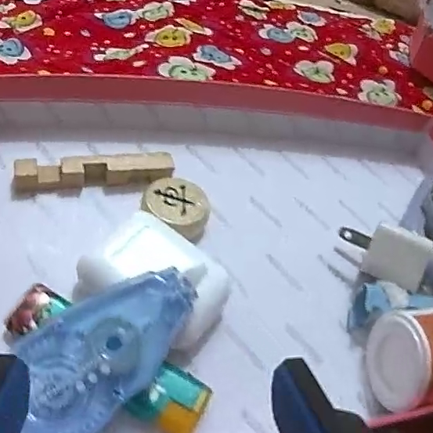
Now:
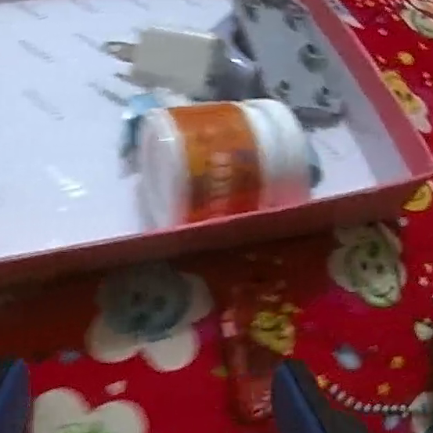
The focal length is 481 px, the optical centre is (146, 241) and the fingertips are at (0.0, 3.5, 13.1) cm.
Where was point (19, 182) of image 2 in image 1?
[273, 346]
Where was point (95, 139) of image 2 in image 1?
[328, 312]
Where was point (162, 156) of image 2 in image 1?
[402, 353]
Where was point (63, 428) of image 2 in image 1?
out of view
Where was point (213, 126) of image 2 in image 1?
out of view
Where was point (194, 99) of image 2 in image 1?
[413, 296]
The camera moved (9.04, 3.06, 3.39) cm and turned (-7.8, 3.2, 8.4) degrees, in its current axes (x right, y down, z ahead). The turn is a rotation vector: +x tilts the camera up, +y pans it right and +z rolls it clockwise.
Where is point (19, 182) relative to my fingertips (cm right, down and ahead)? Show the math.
In image 1: (273, 346)
Lens distortion: small
Corrected for the turn = (273, 346) rotated by (7.8, -3.2, -8.4) degrees = (252, 261)
Shift in x = 252 − 19 = 233 px
Pixels from centre = 252 − 146 = 106 px
Depth = (focal length × move right − pixels from centre × move ahead) / shift = (481 × 9.04 − 106 × 3.39) / 233 = (4348.24 − 359.34) / 233 = 3988.9 / 233 = 17.1 cm
Right of the camera = (x − centre x) × depth / focal length = (19 − 146) × 17.1 / 481 = -4.5 cm
Down from the camera = (y − centre y) × depth / focal length = (182 − 241) × 17.1 / 481 = -2.1 cm
Offset = (right, down, depth) − fingertips = (-4.5, -2.1, 17.1) − (0.0, 3.5, 13.1) = (-4.5, -5.6, 4.0) cm
Between the fingers? no
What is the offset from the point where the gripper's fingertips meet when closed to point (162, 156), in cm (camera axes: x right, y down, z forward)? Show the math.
In image 1: (402, 353)
Lens distortion: too large to triangulate
Depth by eye ≈ 13.4 cm
Right of the camera = (x − centre x) × depth / focal length = (162 − 146) × 13.4 / 481 = 0.4 cm
Down from the camera = (y − centre y) × depth / focal length = (156 − 241) × 13.4 / 481 = -2.4 cm
Offset = (right, down, depth) − fingertips = (0.4, -2.4, 13.4) − (0.0, 3.5, 13.1) = (0.4, -5.9, 0.3) cm
Between the fingers? no
